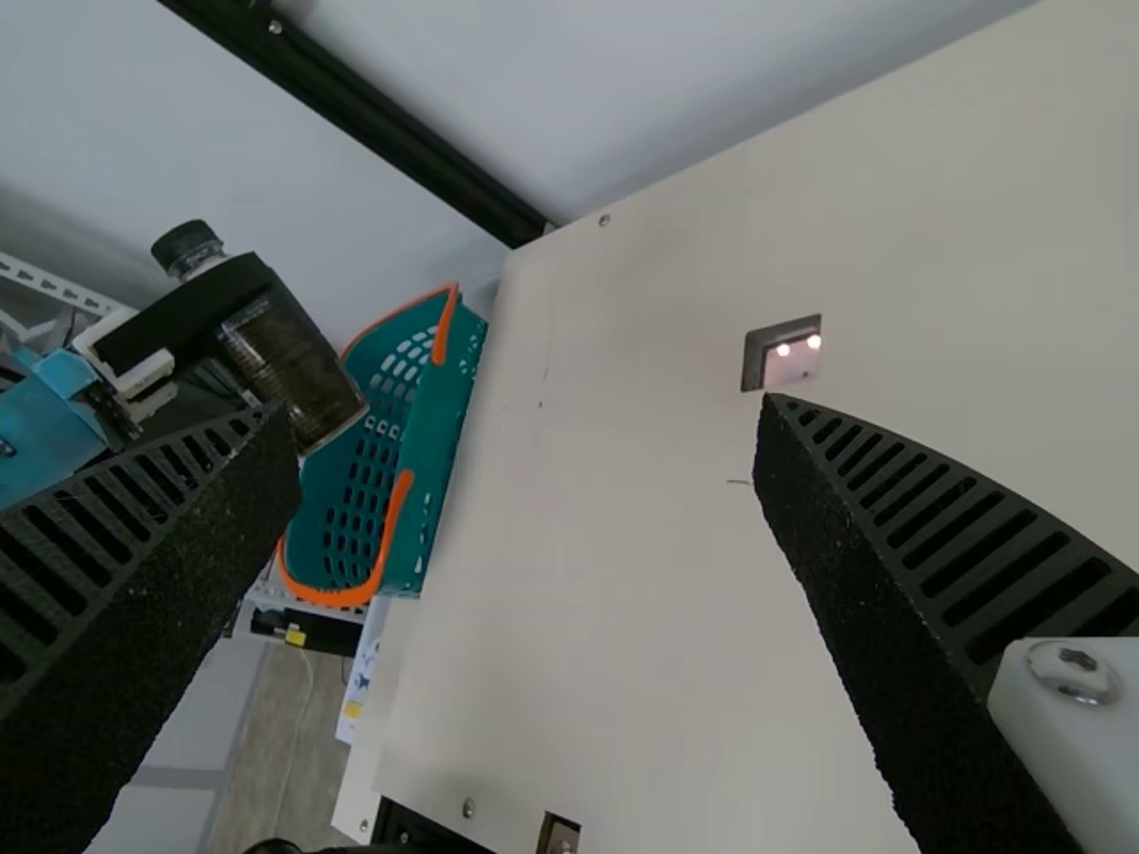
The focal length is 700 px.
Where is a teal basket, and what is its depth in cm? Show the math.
Pixel: (358, 541)
Edges: (341, 607), (417, 301)
Span in the image = √((417 - 341)² + (607 - 301)²) = 315 px
Physical span ≈ 38.3 cm
Distance = focal length · physical span / span in the image = 700 · 38.3 / 315 = 85.1 cm
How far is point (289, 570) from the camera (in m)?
0.849
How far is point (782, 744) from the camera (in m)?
0.401
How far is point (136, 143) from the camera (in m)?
0.866
